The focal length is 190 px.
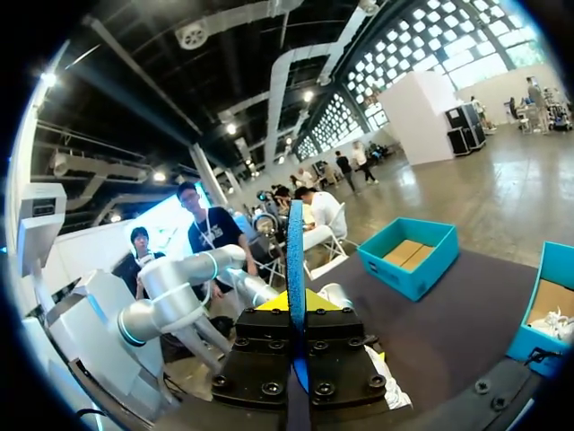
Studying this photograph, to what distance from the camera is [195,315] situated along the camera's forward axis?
0.371 metres

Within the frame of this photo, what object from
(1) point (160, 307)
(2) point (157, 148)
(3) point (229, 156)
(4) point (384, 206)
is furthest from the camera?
(3) point (229, 156)

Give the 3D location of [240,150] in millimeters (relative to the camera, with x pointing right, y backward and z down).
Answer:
(-2301, -6771, -2747)

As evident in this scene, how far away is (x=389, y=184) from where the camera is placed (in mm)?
4858

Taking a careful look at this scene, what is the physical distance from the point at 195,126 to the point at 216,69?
2.087 meters

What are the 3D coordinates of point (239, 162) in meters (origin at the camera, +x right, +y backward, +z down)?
(-2.397, -6.943, -2.317)

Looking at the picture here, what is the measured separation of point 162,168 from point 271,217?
4.850m

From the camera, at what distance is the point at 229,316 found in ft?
8.826

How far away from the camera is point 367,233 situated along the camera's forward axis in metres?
3.113

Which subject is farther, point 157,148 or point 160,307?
point 157,148

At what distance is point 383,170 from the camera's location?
641.9 centimetres

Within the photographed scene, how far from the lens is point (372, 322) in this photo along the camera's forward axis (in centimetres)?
56.9

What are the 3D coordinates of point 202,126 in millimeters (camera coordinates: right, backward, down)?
(-3052, -4810, -2961)

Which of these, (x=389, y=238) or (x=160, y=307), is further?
(x=389, y=238)

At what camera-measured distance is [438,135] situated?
3871mm

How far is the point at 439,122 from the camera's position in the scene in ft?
11.886

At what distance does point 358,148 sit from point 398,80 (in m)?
3.025

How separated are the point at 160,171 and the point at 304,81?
584.8 cm

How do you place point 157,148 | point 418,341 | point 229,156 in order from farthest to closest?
point 229,156 → point 157,148 → point 418,341

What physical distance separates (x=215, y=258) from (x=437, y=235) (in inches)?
35.01

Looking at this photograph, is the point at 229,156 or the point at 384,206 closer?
the point at 384,206

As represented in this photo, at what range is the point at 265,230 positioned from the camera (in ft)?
10.857

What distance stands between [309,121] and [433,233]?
7609mm
